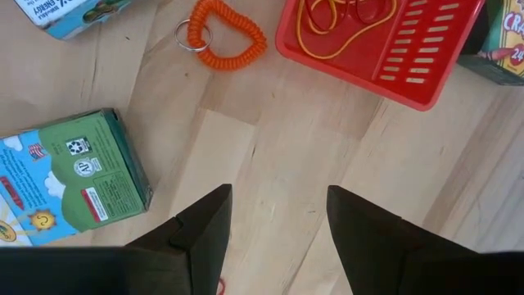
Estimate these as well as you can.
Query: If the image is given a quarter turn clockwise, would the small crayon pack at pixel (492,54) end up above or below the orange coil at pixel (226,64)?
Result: Below
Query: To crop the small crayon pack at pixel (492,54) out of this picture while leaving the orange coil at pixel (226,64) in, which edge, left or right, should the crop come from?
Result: Right
